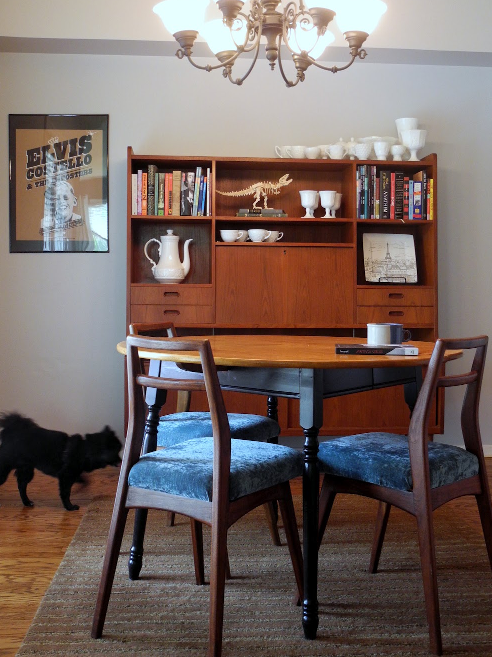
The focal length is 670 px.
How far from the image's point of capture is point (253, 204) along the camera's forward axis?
3.84 m

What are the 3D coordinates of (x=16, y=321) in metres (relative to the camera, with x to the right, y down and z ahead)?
(-1.33, -0.04, 3.86)

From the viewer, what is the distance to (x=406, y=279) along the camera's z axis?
382 cm

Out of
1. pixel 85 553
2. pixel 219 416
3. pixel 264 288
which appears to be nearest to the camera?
pixel 219 416

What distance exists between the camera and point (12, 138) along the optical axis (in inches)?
150

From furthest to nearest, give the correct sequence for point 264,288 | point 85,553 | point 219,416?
1. point 264,288
2. point 85,553
3. point 219,416

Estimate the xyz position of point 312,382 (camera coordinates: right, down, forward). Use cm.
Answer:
(18, 15, 182)

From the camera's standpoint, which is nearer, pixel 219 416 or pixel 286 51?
pixel 219 416

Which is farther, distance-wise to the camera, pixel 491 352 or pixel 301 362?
pixel 491 352

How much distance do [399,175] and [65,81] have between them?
1980 millimetres

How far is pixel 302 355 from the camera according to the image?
1936 millimetres

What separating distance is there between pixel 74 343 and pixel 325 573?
2189mm

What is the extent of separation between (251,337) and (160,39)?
190cm

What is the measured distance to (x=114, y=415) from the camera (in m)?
3.94

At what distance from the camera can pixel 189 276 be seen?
12.8 feet

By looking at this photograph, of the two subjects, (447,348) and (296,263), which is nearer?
(447,348)

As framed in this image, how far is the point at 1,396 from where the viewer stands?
12.7 ft

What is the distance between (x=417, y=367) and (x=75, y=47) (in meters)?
2.71

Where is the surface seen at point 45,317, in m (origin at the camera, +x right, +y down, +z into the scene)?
(-1.17, -0.06, 3.88)

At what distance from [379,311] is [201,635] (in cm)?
225

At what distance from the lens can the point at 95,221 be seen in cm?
386

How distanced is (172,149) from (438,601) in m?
2.91

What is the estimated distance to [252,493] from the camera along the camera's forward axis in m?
1.75
